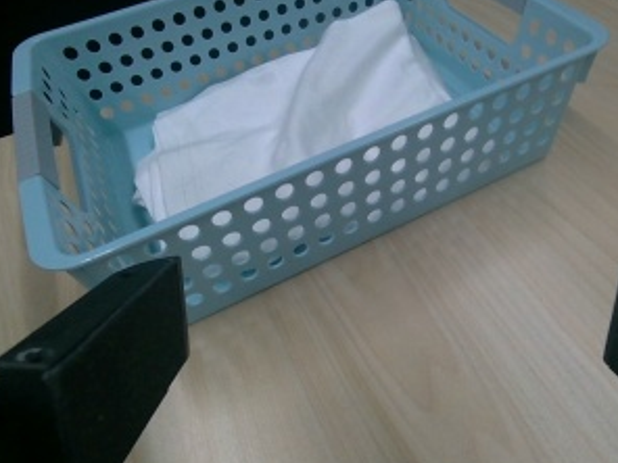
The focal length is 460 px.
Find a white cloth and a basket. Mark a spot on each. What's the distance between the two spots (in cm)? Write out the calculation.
White cloth: at (333, 90), depth ≈ 31.2 cm
Basket: at (105, 69), depth ≈ 32.5 cm
Gap across the image ≈ 16.6 cm
Depth gap = 32.5 - 31.2 = 1.3 cm
Straight-line distance = sqrt(gap across the image^2 + depth gap^2) = sqrt(16.6^2 + 1.3^2) = 16.7 cm
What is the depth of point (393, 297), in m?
0.249
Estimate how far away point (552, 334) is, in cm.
22.9
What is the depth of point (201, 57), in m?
0.343
